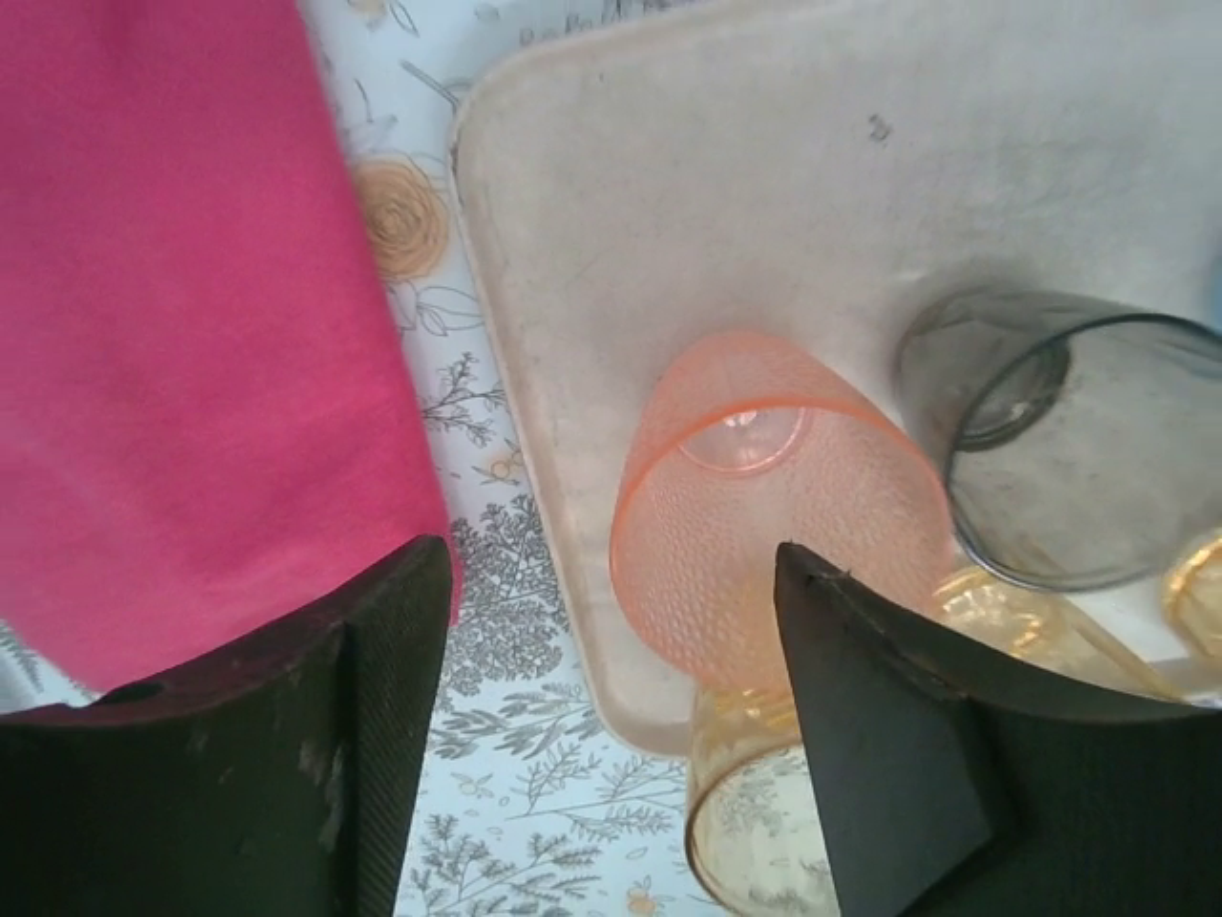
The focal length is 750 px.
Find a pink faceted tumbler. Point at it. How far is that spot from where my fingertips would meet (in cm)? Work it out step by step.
Where the fingertips would meet: pixel (609, 554), depth ≈ 14.9 cm
Pink faceted tumbler: pixel (757, 453), depth ≈ 26.5 cm
Ahead = object depth - fingertip depth = 26.5 - 14.9 = 11.6 cm
Right of the fingertips ≈ 5.3 cm
Down from the fingertips ≈ -2.1 cm
Straight-line distance = √(ahead² + right² + down²) = √(11.6² + 5.3² + (-2.1)²) = 12.9 cm
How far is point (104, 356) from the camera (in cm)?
21.5
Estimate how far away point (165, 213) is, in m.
0.212
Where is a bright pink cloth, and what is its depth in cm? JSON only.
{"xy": [214, 449], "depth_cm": 23.3}
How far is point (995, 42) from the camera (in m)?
0.210
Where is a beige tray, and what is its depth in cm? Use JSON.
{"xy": [795, 170], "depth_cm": 22.6}
